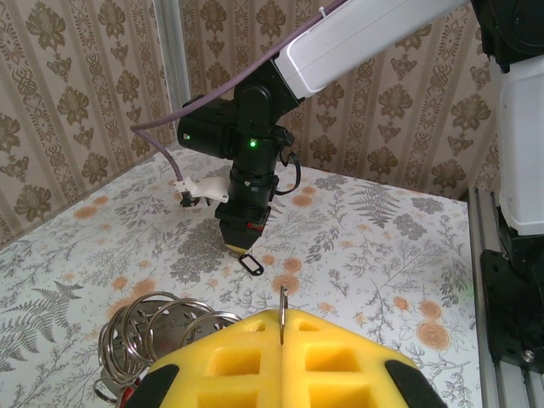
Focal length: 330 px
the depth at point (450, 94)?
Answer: 62.9 centimetres
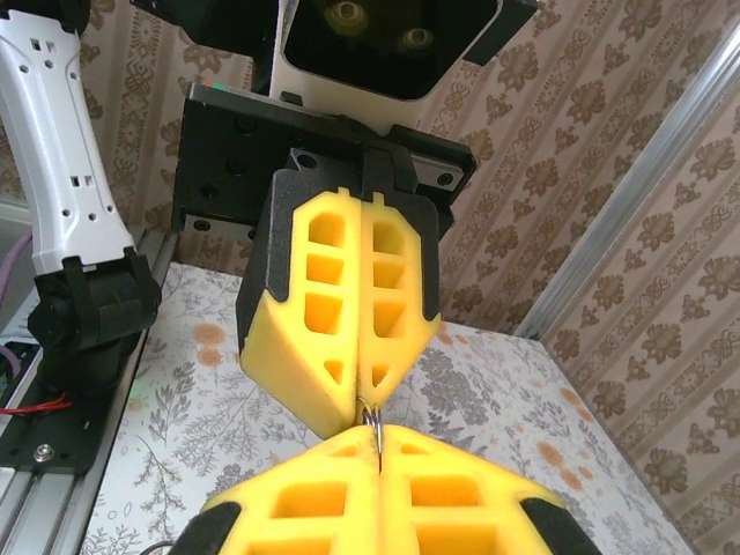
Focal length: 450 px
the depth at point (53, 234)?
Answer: 34.5 centimetres
